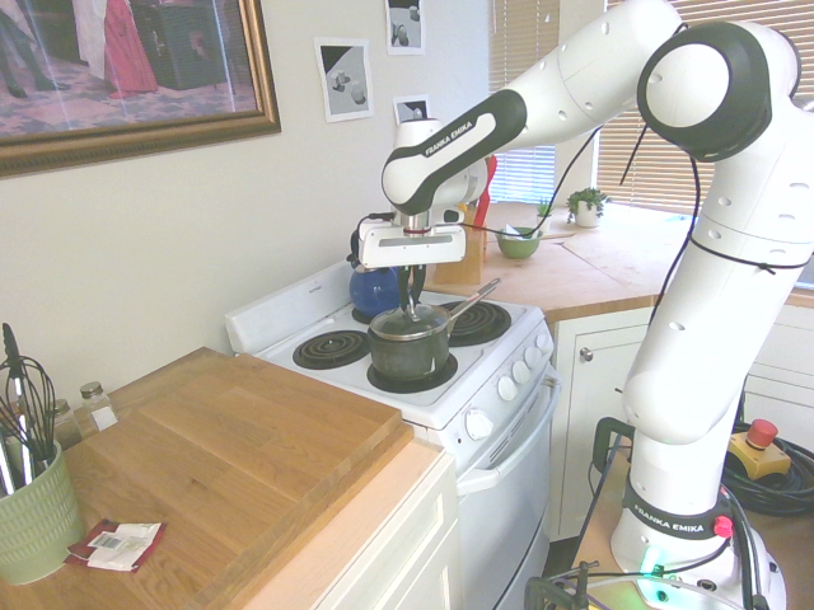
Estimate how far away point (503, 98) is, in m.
0.62
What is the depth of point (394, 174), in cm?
74.0
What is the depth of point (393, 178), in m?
0.74
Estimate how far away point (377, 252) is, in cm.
90.7
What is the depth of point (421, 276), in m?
0.96
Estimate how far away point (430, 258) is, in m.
0.94
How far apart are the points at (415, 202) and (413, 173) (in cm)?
4.2
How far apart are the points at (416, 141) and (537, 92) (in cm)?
25.7
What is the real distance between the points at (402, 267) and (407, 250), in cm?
3.5
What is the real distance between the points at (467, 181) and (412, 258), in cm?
20.2
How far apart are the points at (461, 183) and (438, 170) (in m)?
0.09
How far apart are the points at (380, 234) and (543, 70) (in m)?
0.39
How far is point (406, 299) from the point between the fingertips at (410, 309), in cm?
3.2
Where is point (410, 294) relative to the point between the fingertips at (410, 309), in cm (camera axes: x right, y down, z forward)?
0.0, -2.9, -2.7
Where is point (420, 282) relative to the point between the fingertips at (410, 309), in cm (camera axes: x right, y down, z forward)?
1.9, -5.1, -3.0
